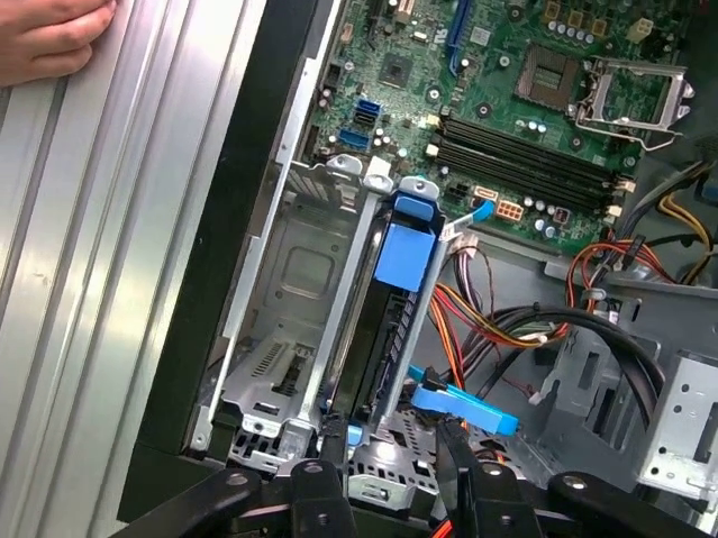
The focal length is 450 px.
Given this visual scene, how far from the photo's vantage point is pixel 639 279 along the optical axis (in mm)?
298

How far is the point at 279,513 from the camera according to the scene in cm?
9.6

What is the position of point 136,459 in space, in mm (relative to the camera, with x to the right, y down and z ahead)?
(-93, 80, 183)

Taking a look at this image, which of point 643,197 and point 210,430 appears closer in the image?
point 210,430

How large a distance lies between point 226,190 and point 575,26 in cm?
30.3

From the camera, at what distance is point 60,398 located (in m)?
0.35

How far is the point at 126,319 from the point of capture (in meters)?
0.35

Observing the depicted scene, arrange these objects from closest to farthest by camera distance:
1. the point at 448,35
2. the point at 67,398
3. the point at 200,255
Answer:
the point at 200,255
the point at 448,35
the point at 67,398

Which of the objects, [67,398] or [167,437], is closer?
[167,437]

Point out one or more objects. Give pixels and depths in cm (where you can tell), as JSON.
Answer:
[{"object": "motherboard", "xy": [505, 124], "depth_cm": 33.6}, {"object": "disk", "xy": [387, 337], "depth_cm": 20.4}, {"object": "light blue cable", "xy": [465, 407]}, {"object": "metal drive cage", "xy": [285, 291], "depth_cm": 35.2}]

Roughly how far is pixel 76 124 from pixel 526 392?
41.6cm

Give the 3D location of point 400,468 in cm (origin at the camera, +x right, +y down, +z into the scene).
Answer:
(2.0, 9.6, 21.2)

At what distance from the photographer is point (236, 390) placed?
21.5cm

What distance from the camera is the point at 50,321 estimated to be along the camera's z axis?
0.35m

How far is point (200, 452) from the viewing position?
0.19m

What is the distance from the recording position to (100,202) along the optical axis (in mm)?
349

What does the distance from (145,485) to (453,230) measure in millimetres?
219

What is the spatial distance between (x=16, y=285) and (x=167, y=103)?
189 millimetres
